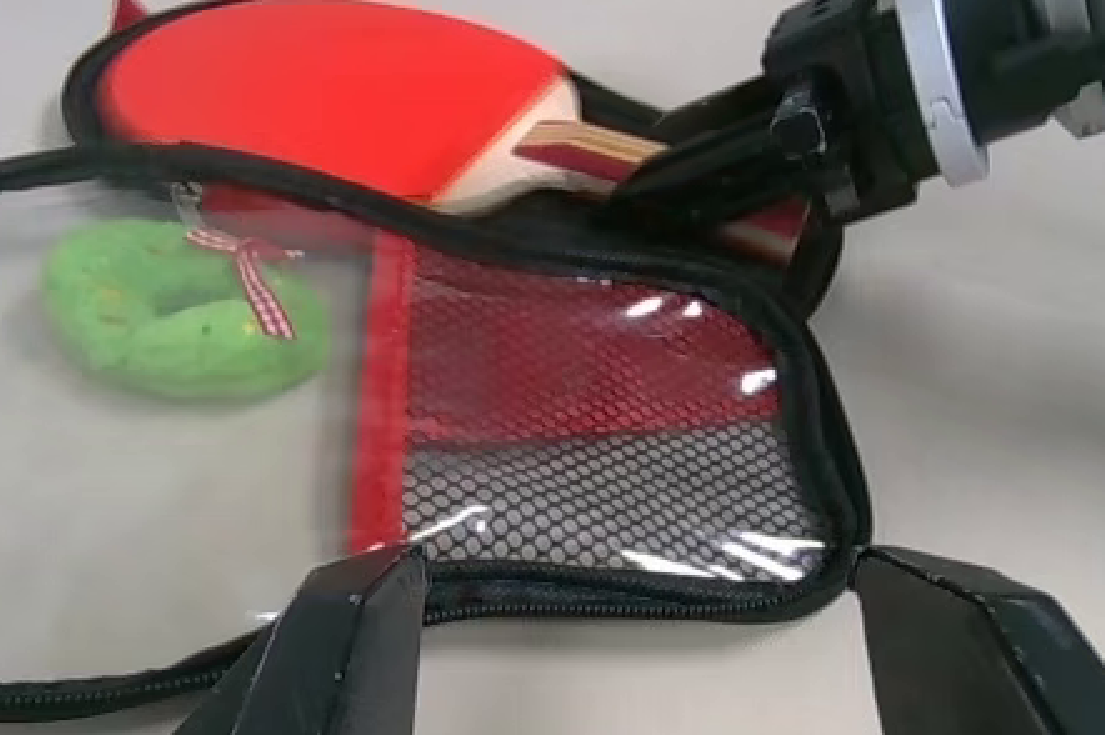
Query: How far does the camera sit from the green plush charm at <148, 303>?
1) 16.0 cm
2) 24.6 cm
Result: 2
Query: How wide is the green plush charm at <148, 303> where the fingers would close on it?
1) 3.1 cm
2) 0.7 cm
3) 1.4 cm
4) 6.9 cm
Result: 4
